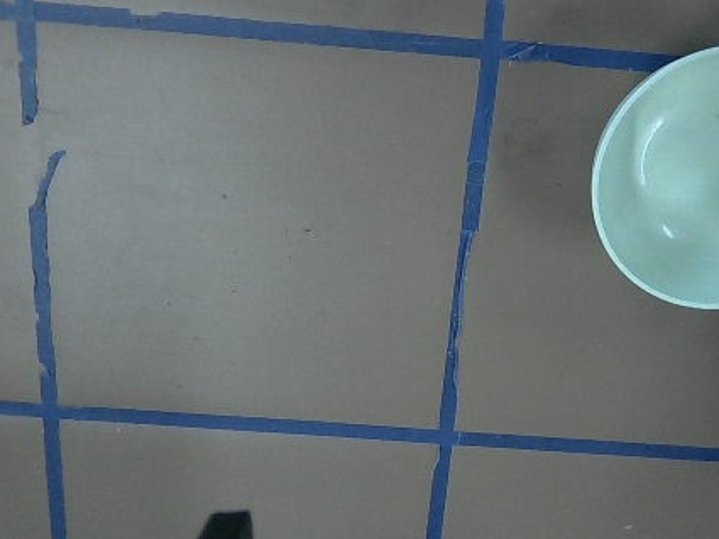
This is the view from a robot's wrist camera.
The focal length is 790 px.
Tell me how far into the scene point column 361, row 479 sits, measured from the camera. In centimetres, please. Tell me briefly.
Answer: In camera coordinates, point column 361, row 479 has a depth of 51.5 cm.
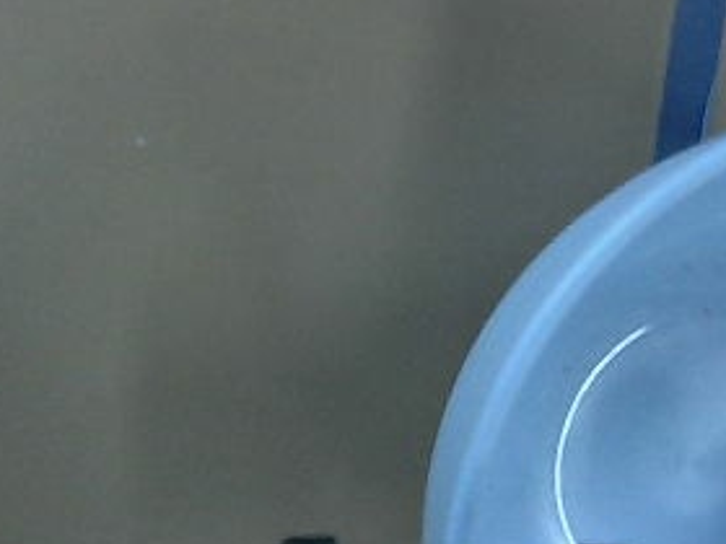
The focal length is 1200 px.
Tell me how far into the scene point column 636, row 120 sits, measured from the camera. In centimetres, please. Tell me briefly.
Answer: In camera coordinates, point column 636, row 120 has a depth of 22.0 cm.
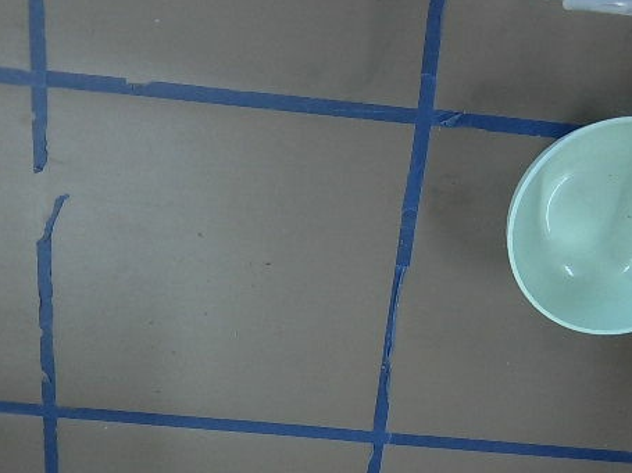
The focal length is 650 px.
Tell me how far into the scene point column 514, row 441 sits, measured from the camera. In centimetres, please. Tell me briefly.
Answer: In camera coordinates, point column 514, row 441 has a depth of 48.2 cm.
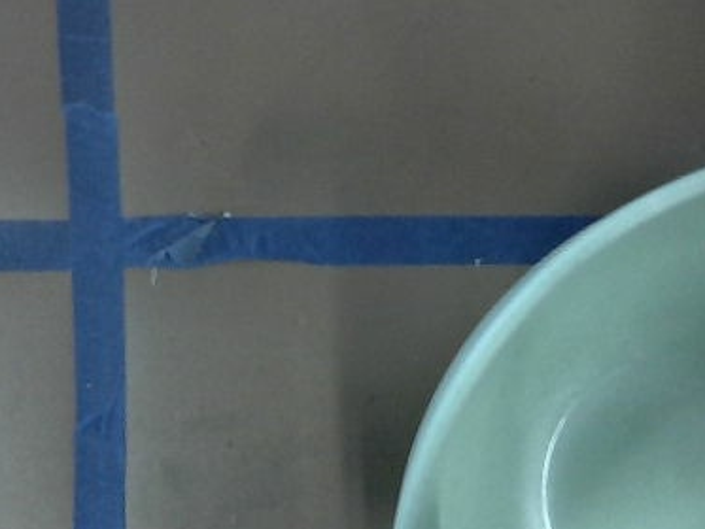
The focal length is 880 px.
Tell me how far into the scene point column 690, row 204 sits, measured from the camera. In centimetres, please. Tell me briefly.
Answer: In camera coordinates, point column 690, row 204 has a depth of 13.3 cm.
